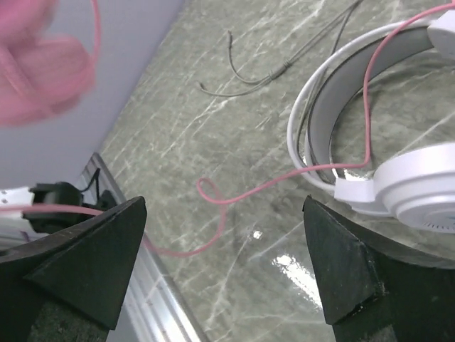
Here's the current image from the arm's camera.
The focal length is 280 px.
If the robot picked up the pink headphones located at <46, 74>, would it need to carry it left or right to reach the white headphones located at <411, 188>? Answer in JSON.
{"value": "right"}
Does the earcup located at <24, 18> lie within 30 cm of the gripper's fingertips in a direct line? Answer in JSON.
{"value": true}
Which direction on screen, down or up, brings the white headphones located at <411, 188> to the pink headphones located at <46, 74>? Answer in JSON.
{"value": "up"}
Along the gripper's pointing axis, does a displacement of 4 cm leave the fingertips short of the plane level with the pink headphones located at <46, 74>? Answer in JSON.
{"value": true}
